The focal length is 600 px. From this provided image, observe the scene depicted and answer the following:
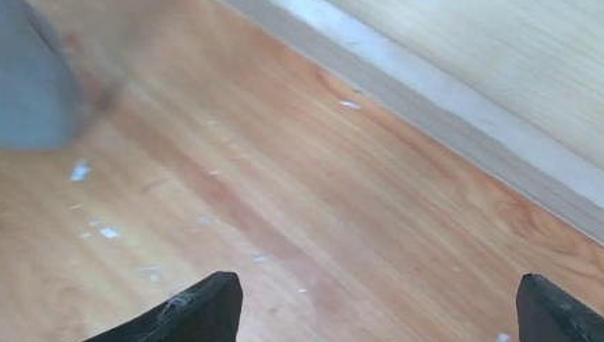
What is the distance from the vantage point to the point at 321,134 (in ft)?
1.109

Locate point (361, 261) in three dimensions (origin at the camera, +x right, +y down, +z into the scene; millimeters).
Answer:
(32, 48, 313)

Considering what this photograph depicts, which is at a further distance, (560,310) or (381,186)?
(381,186)

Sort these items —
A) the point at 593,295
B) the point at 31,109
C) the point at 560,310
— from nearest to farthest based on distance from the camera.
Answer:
the point at 560,310, the point at 593,295, the point at 31,109

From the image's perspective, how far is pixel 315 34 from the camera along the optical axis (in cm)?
30.5

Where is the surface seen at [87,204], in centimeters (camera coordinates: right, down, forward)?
(-11.8, 2.0, 36.1)

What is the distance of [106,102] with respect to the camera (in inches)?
14.80

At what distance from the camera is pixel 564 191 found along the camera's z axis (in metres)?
0.256

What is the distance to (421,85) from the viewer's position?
277 mm

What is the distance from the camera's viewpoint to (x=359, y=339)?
0.993 ft

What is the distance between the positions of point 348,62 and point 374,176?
6.2 cm

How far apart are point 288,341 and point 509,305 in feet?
0.380

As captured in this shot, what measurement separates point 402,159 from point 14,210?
223mm

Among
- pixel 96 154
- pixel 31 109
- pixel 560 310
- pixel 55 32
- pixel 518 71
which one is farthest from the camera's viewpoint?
pixel 55 32

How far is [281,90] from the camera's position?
351 millimetres

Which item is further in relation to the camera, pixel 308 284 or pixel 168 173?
pixel 168 173

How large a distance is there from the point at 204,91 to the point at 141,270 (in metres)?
0.107

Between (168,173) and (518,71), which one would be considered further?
(168,173)

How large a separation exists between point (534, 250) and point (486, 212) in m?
0.032

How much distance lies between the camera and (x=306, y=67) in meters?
0.351

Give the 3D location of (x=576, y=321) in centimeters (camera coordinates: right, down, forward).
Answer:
(5.0, 2.7, 10.0)

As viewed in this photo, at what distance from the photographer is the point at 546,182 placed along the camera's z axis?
26.0 centimetres

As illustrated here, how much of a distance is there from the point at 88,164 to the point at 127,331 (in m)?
0.276
